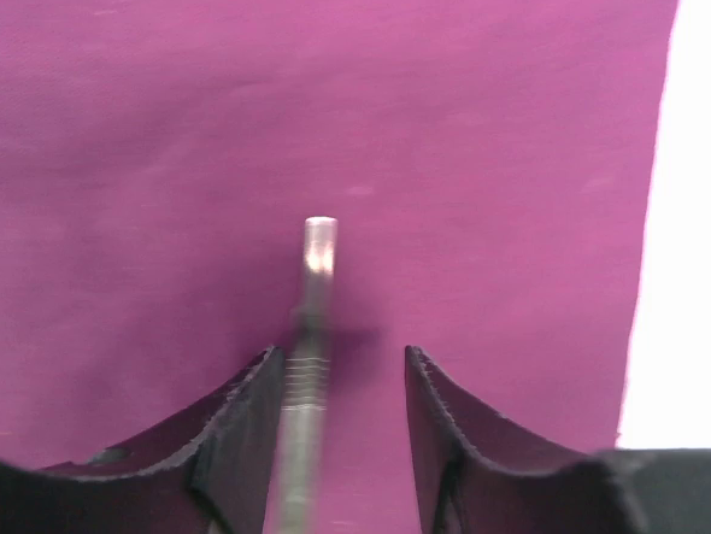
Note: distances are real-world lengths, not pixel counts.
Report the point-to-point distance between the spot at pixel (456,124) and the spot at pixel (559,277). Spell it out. Eighty-two millimetres
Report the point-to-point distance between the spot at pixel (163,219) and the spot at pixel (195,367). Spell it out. Forty-six millimetres
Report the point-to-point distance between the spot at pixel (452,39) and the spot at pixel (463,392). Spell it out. One hundred nine millimetres
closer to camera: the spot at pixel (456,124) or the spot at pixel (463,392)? The spot at pixel (463,392)
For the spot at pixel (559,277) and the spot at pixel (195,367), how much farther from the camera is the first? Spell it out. Forty-seven millimetres
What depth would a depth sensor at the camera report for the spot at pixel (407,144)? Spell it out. One hundred fifty-two millimetres
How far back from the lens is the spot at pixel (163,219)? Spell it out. One hundred thirty-one millimetres
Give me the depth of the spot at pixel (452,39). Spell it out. One hundred forty-eight millimetres
